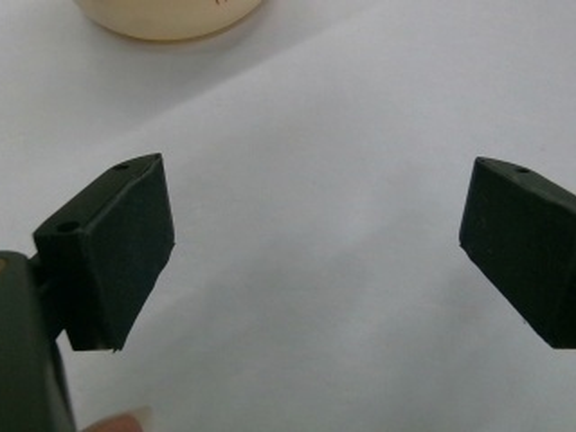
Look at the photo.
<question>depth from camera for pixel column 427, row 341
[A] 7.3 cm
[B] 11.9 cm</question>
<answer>B</answer>
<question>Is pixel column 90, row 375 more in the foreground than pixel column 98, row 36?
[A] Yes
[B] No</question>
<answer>A</answer>
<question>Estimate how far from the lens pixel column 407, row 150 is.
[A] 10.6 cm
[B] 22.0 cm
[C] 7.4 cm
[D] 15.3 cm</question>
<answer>D</answer>
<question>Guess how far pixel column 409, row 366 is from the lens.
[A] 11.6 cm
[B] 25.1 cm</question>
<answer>A</answer>
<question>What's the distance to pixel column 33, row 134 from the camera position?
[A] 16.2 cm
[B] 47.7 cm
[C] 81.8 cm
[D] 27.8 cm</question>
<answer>A</answer>
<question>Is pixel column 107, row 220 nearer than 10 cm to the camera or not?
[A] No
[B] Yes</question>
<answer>B</answer>
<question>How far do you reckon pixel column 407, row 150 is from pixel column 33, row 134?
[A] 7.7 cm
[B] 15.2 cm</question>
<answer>B</answer>
